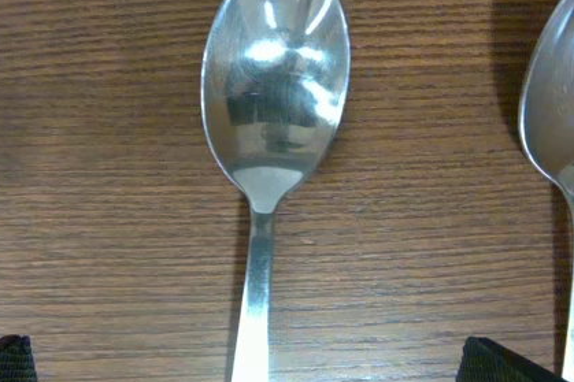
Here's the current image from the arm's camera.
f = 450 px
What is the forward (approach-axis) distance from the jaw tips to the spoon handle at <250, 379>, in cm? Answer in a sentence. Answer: The gripper's remaining advance to be level with the spoon handle at <250, 379> is 3.7 cm.
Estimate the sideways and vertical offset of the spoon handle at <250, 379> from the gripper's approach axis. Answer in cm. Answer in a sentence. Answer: The alignment correction needed for the spoon handle at <250, 379> in the gripper's own frame is 0.3 cm right and 4.6 cm down.
